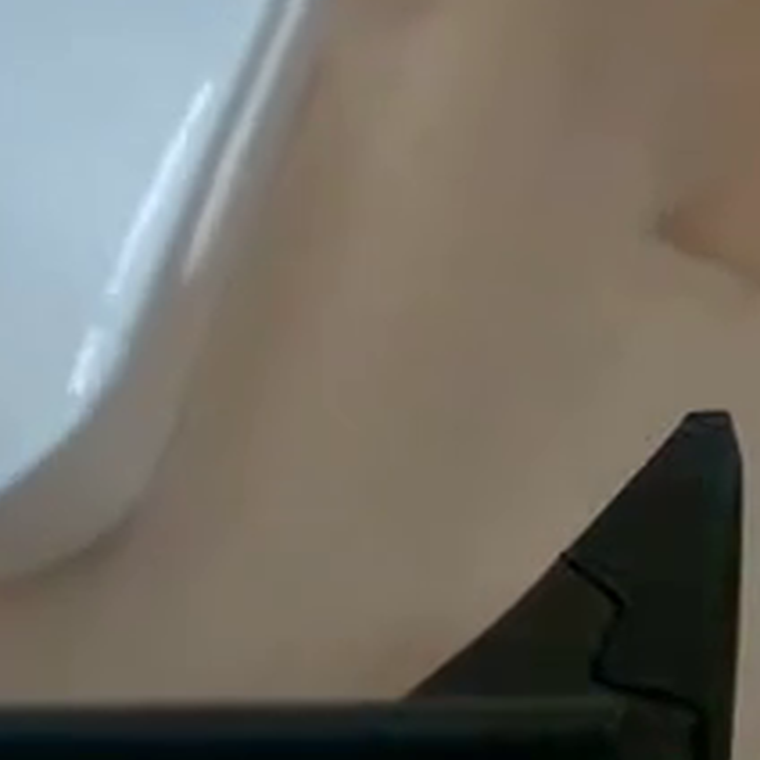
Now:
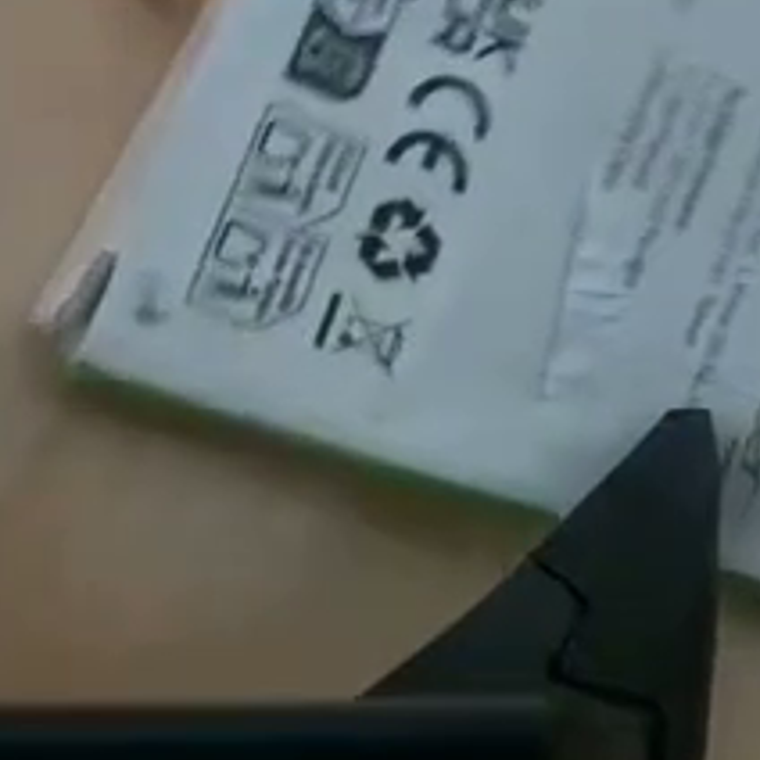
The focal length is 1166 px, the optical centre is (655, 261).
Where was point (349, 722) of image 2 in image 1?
on the gripper
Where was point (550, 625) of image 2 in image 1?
on the gripper
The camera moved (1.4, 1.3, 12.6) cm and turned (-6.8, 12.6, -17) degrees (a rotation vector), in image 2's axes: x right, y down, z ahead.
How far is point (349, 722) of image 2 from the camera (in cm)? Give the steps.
In image 1: it moves with the camera, so can't triangulate
Depth by eye ≈ 3.5 cm
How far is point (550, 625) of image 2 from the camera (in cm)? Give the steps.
In image 1: it moves with the camera, so can't triangulate
Depth by eye ≈ 6.5 cm
